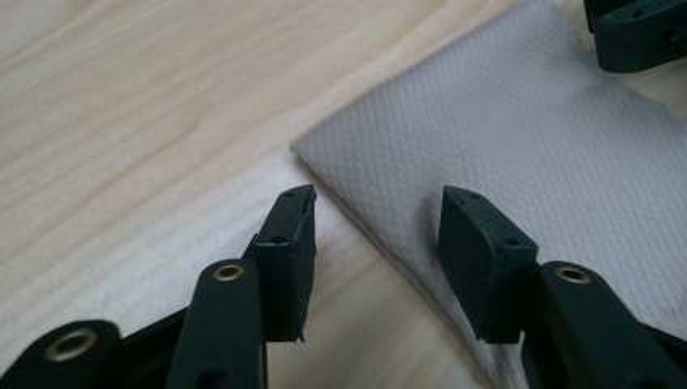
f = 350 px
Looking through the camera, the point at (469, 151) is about 0.130 m away.
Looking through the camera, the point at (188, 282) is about 0.110 m away.
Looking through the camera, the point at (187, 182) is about 0.124 m away.
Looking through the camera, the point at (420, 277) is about 0.110 m away.
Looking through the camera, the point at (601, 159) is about 0.130 m away.
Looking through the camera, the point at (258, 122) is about 0.135 m away.
